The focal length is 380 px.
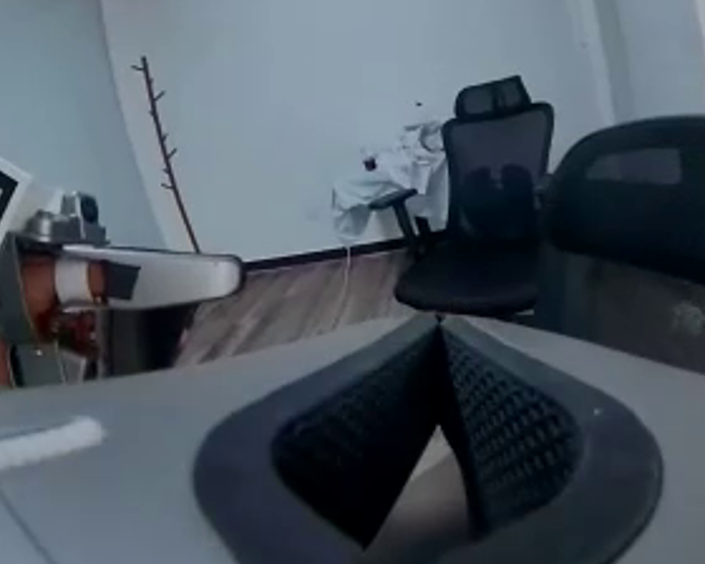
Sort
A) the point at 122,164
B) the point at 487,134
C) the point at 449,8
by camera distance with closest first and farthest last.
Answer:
1. the point at 487,134
2. the point at 449,8
3. the point at 122,164

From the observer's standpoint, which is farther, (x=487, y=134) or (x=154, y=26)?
(x=154, y=26)

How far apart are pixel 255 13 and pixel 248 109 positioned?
0.613 meters

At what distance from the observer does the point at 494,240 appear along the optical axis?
1434 millimetres

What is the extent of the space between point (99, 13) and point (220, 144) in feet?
4.325

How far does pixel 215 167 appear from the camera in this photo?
256.2cm

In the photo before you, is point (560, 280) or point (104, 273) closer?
point (104, 273)

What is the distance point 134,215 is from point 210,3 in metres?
1.510

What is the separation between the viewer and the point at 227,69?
86.80 inches

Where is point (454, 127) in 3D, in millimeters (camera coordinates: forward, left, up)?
(1561, -445, 674)

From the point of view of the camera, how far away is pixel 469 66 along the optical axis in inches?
71.80

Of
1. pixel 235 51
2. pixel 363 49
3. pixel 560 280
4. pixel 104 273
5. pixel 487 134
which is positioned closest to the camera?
pixel 104 273

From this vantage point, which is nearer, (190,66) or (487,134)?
(487,134)

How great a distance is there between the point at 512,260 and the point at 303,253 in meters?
1.749

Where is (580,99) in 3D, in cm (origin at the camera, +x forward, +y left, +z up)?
(174.5, -130.1, 97.7)

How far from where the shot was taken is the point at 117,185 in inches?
96.57

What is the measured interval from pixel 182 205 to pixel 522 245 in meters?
2.271

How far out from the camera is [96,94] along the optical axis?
7.320ft

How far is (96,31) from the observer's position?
2132mm

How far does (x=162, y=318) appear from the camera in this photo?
24.8 cm

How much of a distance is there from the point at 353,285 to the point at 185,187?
140.9 cm

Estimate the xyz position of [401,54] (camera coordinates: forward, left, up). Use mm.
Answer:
(1887, -239, 1270)

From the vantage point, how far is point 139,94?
240.0 centimetres
